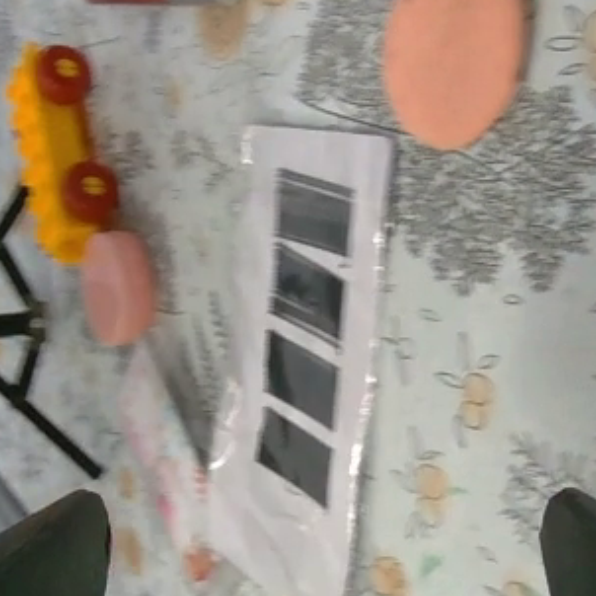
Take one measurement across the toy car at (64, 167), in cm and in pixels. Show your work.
Physical size ≈ 10.1 cm
Endpoints: (36, 48), (84, 246)
Apparent size = √((84 - 36)² + (246 - 48)²) = 204 px
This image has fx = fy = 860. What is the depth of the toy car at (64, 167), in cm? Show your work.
Depth = focal length · physical size / apparent size = 860 · 10.1 / 204 = 42.6 cm
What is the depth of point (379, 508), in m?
0.28
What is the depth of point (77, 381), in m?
0.50
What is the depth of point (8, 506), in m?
0.68
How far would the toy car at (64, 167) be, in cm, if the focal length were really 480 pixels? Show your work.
Depth = focal length · physical size / apparent size = 480 · 10.1 / 204 = 23.8 cm
